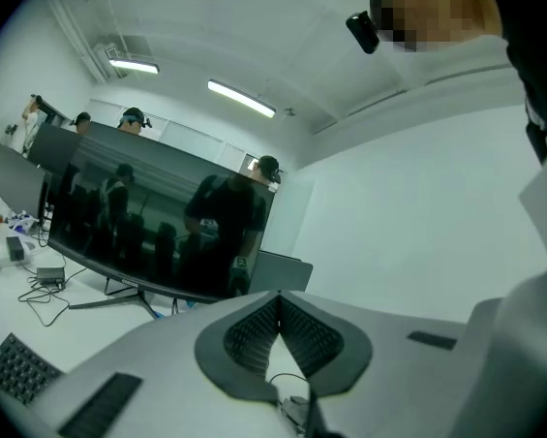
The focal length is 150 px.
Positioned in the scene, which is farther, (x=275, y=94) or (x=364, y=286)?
(x=275, y=94)

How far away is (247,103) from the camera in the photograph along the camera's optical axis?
6.314ft

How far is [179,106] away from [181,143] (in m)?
0.82

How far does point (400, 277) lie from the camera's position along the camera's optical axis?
0.87 meters

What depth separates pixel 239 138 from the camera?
2.63 meters

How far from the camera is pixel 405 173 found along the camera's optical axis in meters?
1.03

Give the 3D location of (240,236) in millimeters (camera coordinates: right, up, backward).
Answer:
(-89, -48, -387)

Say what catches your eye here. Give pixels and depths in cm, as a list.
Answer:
- dark monitor screen (154,215): 29.2 cm

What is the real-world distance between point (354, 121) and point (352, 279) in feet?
8.35

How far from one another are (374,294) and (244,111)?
3569mm

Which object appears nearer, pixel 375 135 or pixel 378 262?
pixel 378 262

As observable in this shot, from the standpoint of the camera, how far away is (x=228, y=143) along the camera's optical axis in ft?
8.44

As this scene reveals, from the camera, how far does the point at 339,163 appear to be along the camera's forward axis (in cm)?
189.6

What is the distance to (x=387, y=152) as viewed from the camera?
1.23 meters

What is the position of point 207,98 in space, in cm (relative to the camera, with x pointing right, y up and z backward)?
(-133.3, 240.6, -230.3)

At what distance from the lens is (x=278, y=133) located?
2.88m

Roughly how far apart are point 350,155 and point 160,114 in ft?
11.21

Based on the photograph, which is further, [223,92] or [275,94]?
[275,94]
